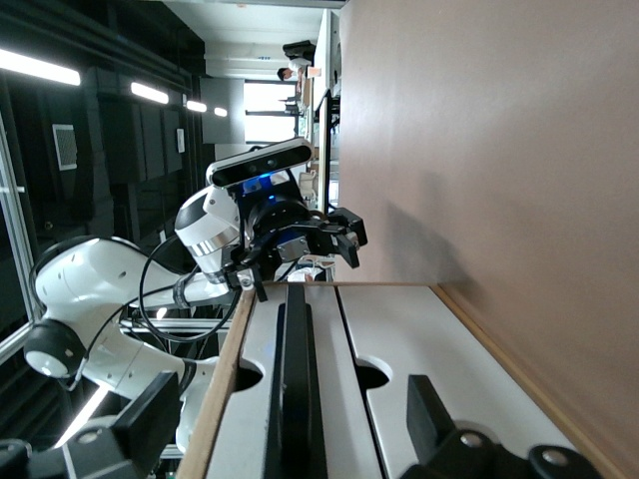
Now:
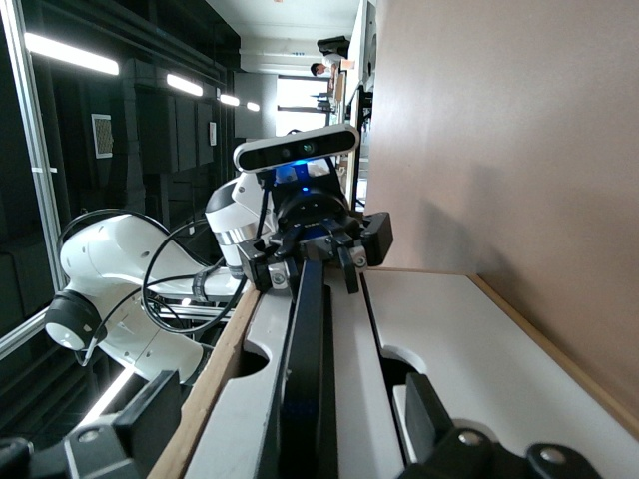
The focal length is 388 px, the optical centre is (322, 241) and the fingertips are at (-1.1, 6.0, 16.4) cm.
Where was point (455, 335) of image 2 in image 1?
[417, 343]
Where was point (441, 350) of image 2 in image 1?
[407, 358]
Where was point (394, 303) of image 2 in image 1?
[365, 316]
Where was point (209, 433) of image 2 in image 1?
[221, 438]
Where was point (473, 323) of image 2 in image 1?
[432, 331]
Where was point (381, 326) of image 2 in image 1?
[355, 338]
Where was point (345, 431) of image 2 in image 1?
[330, 431]
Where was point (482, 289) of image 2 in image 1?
[441, 298]
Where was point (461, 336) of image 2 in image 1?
[422, 343]
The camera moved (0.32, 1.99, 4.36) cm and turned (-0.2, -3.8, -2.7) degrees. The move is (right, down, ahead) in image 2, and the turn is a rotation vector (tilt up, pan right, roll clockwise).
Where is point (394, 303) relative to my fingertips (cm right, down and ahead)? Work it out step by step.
In image 1: (365, 316)
Lens distortion: small
With the camera's turn undone = (365, 316) rotated by (0.2, 3.8, 2.7) degrees = (388, 318)
Disparity in y = 318 - 303 = 15 px
Pixels from centre = 318 - 241 = 77 px
Depth = (focal length · move down - pixels from centre · move ahead) / disparity = (388 · 1.99 - 77 · 4.36) / 15 = (772.12 - 335.72) / 15 = 436.4 / 15 = 29.1 cm
Right of the camera = (x - centre x) · depth / focal length = (394 - 322) · 29.1 / 388 = 5.4 cm
Down from the camera = (y - centre y) · depth / focal length = (303 - 241) · 29.1 / 388 = 4.7 cm
From the fingertips = (right, down, depth) - fingertips = (5.4, 4.7, 29.1) - (-1.1, 6.0, 16.4) = (6.5, -1.3, 12.7) cm
Would closing now pinch that exact spot? no
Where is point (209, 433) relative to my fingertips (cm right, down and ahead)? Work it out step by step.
In image 1: (221, 438)
Lens distortion: small
With the camera's turn undone = (221, 438) rotated by (0.2, 3.8, 2.7) degrees = (239, 429)
Disparity in x = 239 - 209 = 30 px
Pixels from centre = 239 - 322 = -83 px
Depth = (focal length · move right - pixels from centre · move ahead) / disparity = (388 · 0.32 - (-83) · 4.36) / 30 = (124.16 - (-361.88)) / 30 = 486.04 / 30 = 16.2 cm
Right of the camera = (x - centre x) · depth / focal length = (209 - 322) · 16.2 / 388 = -4.7 cm
Down from the camera = (y - centre y) · depth / focal length = (433 - 241) · 16.2 / 388 = 8.0 cm
From the fingertips = (right, down, depth) - fingertips = (-4.7, 8.0, 16.2) - (-1.1, 6.0, 16.4) = (-3.6, 2.0, -0.2) cm
Would closing now pinch that exact spot? no
